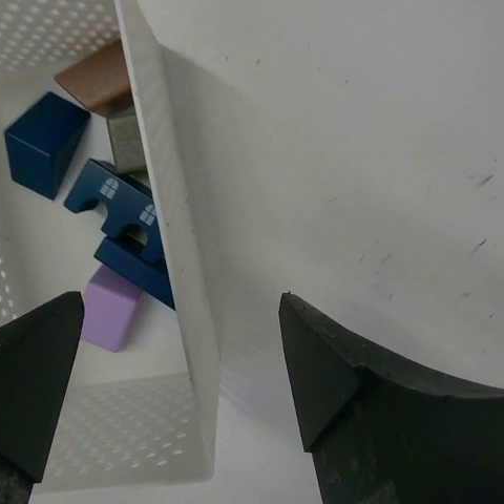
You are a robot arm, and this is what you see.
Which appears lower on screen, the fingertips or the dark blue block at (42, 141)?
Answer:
The fingertips.
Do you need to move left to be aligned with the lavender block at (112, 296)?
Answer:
Yep.
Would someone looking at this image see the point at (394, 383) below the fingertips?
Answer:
Yep.
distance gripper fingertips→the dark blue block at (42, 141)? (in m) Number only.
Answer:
0.13
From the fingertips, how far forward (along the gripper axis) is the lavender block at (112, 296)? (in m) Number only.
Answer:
0.05
